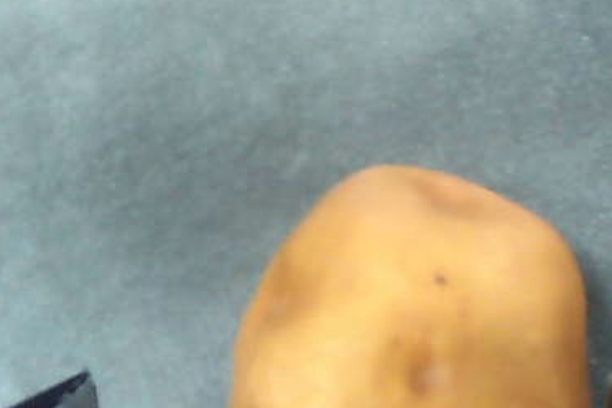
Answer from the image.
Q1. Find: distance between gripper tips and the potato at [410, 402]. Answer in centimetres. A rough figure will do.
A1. 3 centimetres

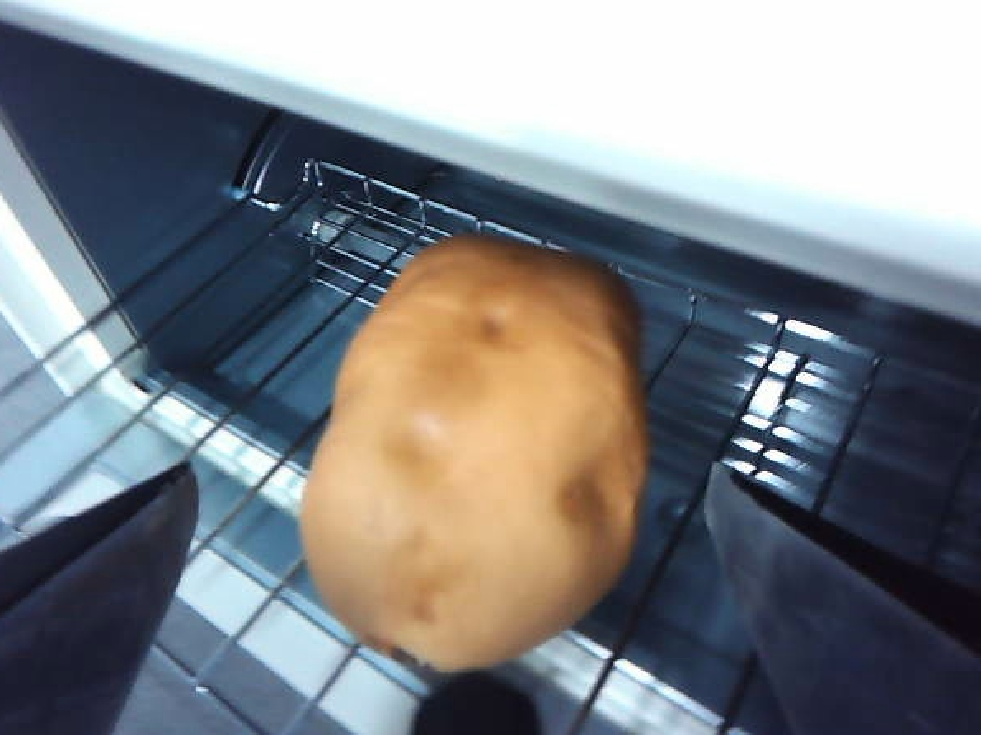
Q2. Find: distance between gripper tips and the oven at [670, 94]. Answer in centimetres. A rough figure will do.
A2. 8 centimetres

